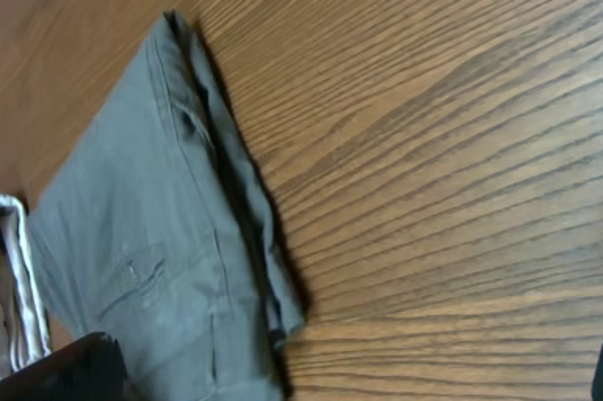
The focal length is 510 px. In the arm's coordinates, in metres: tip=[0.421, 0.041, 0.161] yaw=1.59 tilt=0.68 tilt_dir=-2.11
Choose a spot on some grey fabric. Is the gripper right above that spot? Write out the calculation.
Grey fabric: pixel (160, 262)
Where the gripper would land: (569, 224)
Offset right in the picture ≈ -0.298 m
Offset up in the picture ≈ -0.060 m
Picture right, in the arm's axes = (cos(yaw), sin(yaw)) = (cos(1.59), sin(1.59)) = (-0.019, 1.000)
Picture up, in the arm's axes = (-sin(yaw), cos(yaw)) = (-1.000, -0.019)
Move = offset right × picture right + offset up × picture up = -0.298 × (-0.019, 1.000) + (-0.060) × (-1.000, -0.019) = (0.066, -0.297) m
Target = tip + move = (0.421, 0.041) + (0.066, -0.297) = (0.487, -0.256) m
Length of the move = √(0.066² + (-0.297)²) = 0.304 m
Lined up (within 0.02 m)? 0.304 ≥ 0.02, so no
